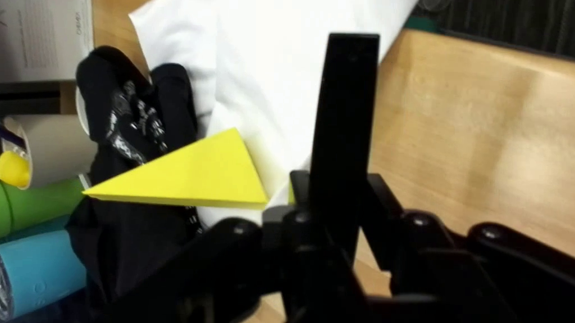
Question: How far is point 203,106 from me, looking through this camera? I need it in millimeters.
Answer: around 440 millimeters

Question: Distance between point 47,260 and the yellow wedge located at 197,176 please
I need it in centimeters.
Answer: around 27.8 centimeters

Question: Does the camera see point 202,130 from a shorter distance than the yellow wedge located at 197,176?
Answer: no

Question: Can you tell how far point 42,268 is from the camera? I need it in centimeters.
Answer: around 48.6 centimeters

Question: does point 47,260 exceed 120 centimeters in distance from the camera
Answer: no

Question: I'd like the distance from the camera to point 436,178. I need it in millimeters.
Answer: around 303 millimeters

